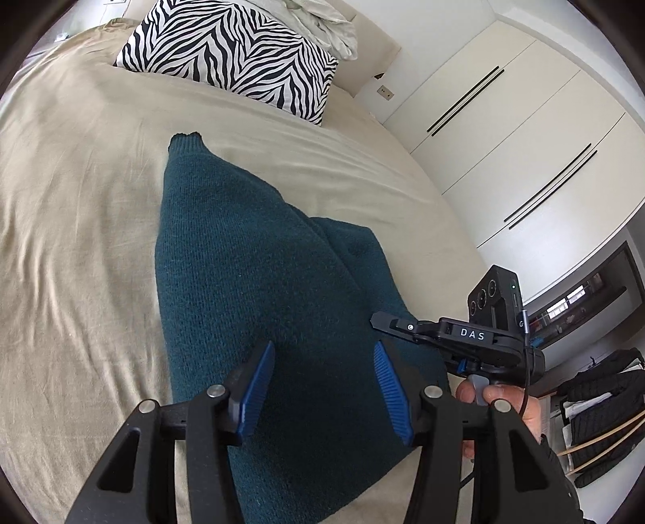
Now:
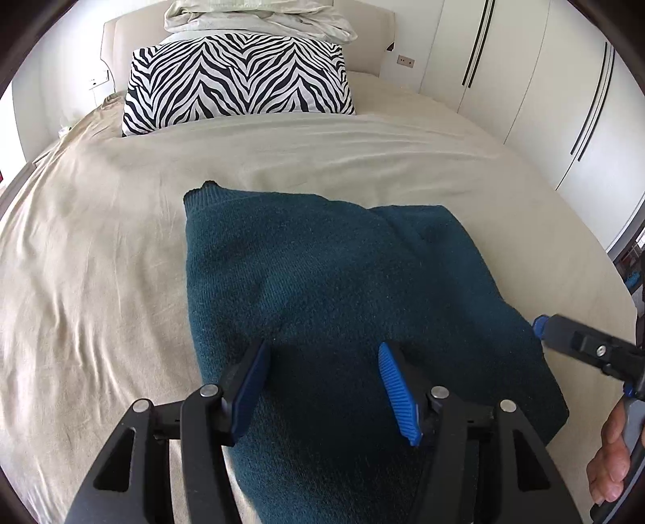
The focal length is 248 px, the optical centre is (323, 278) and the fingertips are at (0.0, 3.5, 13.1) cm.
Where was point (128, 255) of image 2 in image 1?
[95, 183]
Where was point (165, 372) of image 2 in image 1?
[110, 302]
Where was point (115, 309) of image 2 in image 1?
[71, 231]
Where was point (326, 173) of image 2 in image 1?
[281, 171]
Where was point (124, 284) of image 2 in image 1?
[85, 209]
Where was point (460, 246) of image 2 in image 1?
[377, 264]
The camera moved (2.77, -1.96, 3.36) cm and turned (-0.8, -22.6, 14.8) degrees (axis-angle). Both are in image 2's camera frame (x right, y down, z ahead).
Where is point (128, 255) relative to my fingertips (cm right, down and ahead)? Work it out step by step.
Same point in image 1: (95, 183)
Lens distortion: too large to triangulate
Depth ≈ 18.0 cm
Right of the camera ≈ -18.4 cm
Down from the camera ≈ -2.2 cm
Offset = (right, down, depth) - fingertips = (-18.4, -2.2, 18.0) - (0.0, 3.5, 13.1) = (-18.4, -5.7, 4.9) cm
Between the fingers? no
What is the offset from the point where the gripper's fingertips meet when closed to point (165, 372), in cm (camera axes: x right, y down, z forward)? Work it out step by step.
Same point in image 1: (110, 302)
Lens distortion: too large to triangulate
Depth ≈ 13.4 cm
Right of the camera ≈ -10.7 cm
Down from the camera ≈ 6.4 cm
Offset = (right, down, depth) - fingertips = (-10.7, 6.4, 13.4) - (0.0, 3.5, 13.1) = (-10.7, 2.9, 0.3) cm
Between the fingers? no
